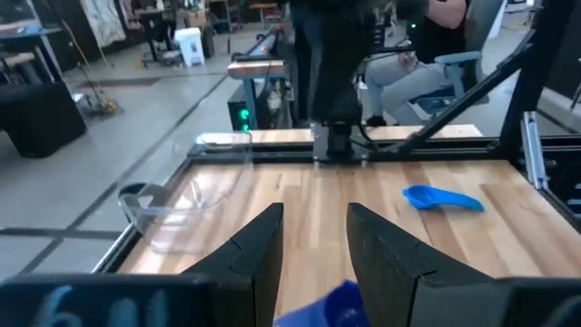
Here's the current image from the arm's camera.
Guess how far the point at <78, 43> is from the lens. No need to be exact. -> 4.2 m
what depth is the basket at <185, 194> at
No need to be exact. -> 0.6 m
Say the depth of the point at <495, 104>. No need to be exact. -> 2.8 m
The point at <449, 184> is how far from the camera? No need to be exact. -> 0.6 m
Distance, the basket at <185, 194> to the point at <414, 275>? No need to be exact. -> 0.6 m
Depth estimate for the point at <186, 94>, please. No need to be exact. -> 4.1 m
